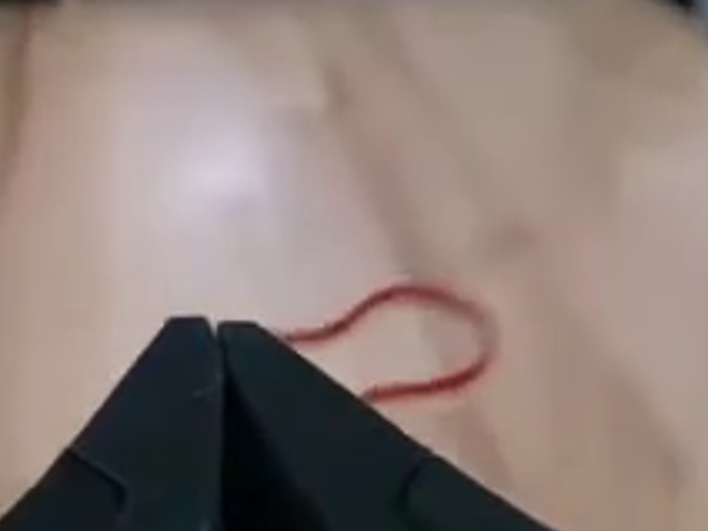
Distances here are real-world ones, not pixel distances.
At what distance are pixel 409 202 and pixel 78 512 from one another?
33.2 cm

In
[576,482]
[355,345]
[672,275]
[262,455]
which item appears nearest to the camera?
[262,455]

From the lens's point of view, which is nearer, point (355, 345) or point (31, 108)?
point (355, 345)

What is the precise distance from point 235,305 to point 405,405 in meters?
0.063

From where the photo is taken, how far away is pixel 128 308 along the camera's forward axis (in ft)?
1.069

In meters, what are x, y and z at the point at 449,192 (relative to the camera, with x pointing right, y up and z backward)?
(0.032, 0.027, -0.403)

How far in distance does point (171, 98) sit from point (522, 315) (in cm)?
19.0

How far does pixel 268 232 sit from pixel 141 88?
0.130 m

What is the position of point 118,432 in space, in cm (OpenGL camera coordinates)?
(-1.7, -1.2, -7.8)

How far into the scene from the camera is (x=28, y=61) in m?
0.482

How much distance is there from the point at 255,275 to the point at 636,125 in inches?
7.49

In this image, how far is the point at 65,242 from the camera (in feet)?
1.160

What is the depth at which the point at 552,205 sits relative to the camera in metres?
0.402

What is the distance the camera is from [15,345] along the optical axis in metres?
0.306

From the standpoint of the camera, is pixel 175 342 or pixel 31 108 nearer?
pixel 175 342

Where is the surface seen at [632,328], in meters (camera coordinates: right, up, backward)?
(0.078, -0.018, -0.342)

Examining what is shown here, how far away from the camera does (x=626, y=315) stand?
0.347 metres

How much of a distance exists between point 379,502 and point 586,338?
0.271 m

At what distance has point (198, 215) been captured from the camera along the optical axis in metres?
0.376

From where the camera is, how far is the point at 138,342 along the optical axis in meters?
0.312

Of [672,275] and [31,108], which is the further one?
[31,108]

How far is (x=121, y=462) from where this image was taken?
0.073m

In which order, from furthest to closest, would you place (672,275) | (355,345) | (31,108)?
(31,108) > (672,275) > (355,345)
